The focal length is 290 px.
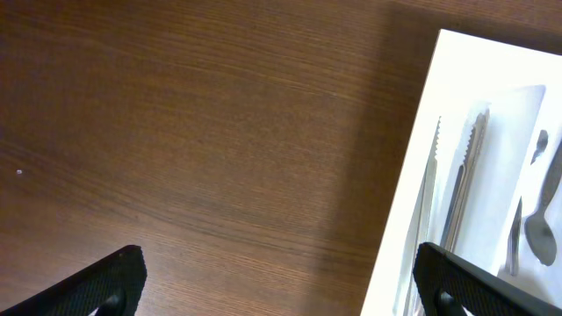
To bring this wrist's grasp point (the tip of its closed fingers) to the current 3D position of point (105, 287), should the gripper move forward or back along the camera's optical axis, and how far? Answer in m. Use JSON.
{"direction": "back", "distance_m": 0.020}

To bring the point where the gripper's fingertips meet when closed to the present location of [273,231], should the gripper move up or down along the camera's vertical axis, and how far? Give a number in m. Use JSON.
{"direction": "down", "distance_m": 0.040}

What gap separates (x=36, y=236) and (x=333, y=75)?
36.2 centimetres

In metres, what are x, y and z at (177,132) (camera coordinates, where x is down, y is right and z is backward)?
(-0.027, -0.108, -0.295)

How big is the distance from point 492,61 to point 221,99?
0.787ft

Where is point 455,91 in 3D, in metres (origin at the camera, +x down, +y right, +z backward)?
(-0.063, 0.164, -0.267)

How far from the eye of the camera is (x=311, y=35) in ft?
0.93

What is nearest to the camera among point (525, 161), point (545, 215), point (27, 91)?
point (525, 161)

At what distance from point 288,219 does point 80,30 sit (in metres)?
0.30

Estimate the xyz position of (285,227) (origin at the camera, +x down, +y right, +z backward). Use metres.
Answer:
(0.070, 0.004, -0.289)

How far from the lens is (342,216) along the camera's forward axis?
28.5 centimetres

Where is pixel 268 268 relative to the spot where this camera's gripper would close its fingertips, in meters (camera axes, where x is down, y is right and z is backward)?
(0.079, -0.013, -0.196)

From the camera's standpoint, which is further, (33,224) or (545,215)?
(33,224)

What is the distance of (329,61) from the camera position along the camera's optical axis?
0.28m

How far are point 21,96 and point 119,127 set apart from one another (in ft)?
0.38

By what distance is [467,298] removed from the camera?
0.07 metres

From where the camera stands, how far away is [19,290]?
1.023ft

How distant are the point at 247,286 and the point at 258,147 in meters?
0.14

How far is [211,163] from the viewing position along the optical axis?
0.29m

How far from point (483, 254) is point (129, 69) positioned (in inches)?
14.82

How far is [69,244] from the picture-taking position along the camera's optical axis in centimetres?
30.7

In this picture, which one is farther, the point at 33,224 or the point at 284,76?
the point at 33,224

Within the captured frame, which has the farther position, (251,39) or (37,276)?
(37,276)

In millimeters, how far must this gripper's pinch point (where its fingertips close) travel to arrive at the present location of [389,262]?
171

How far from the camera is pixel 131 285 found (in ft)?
0.29

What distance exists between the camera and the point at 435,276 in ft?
0.27

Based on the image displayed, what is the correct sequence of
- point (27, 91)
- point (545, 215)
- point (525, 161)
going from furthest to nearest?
point (27, 91) → point (545, 215) → point (525, 161)
